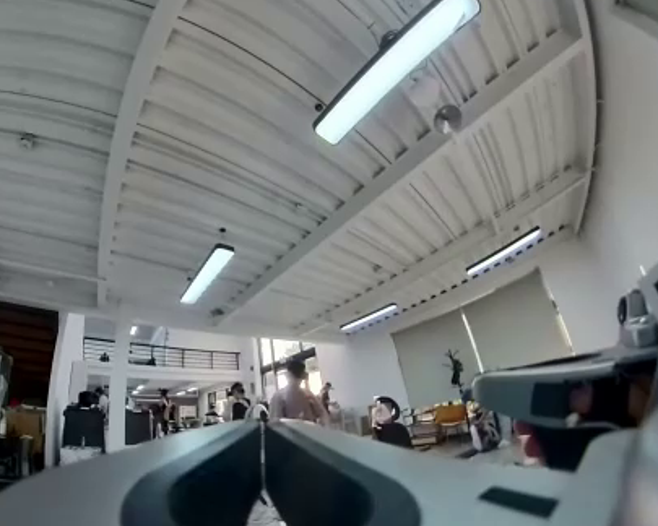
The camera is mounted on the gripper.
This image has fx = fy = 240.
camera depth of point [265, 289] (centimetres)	294
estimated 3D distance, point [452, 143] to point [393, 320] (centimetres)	435
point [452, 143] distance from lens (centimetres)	180
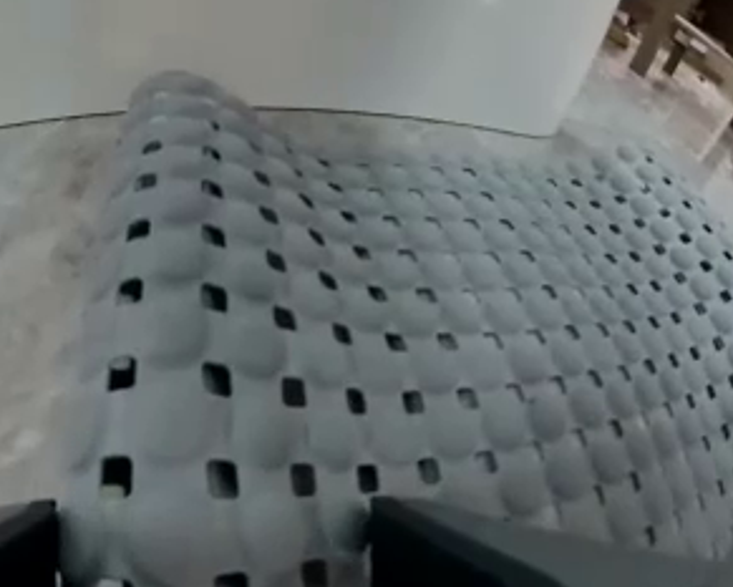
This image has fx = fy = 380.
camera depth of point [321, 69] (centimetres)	28
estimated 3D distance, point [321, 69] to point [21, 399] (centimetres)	30
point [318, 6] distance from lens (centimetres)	24
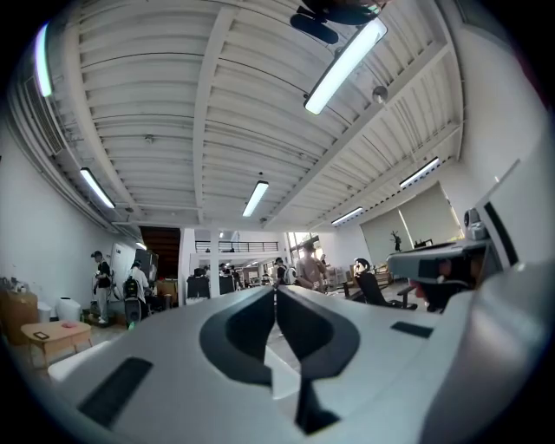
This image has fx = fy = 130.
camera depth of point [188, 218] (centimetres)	312
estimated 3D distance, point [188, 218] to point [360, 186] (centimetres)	455
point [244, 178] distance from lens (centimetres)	224
